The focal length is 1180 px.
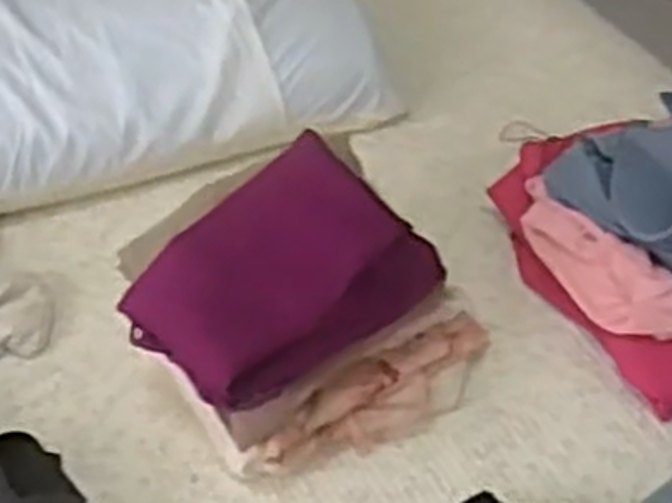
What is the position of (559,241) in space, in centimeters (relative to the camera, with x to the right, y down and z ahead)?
(22.0, -1.0, 116.7)

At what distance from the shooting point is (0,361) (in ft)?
3.840

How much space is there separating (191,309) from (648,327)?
1.379ft

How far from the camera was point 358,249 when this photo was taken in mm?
1020

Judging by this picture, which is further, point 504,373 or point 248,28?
point 248,28

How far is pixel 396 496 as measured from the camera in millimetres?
1076

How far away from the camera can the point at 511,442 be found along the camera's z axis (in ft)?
3.653

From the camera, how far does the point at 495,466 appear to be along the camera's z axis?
3.601ft

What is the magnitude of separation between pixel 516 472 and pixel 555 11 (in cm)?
62.6

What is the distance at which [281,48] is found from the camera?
131.5cm

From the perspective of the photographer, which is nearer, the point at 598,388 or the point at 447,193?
the point at 598,388

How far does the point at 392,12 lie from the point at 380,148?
0.648 feet

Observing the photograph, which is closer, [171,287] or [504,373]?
[171,287]

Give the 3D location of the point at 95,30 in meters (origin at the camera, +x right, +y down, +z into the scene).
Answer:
(-0.266, -0.245, 1.297)

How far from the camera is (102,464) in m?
1.097

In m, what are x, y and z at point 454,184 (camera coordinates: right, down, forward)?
(0.132, -0.075, 1.319)

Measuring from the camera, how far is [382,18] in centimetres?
145.3

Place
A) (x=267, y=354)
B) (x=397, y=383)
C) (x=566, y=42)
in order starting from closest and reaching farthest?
1. (x=267, y=354)
2. (x=397, y=383)
3. (x=566, y=42)

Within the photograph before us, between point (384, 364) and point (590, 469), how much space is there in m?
0.208

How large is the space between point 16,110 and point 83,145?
0.254 feet

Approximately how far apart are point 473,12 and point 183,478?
0.701 metres

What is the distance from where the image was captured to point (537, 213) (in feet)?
3.914

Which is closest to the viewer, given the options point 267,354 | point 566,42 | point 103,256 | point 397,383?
point 267,354
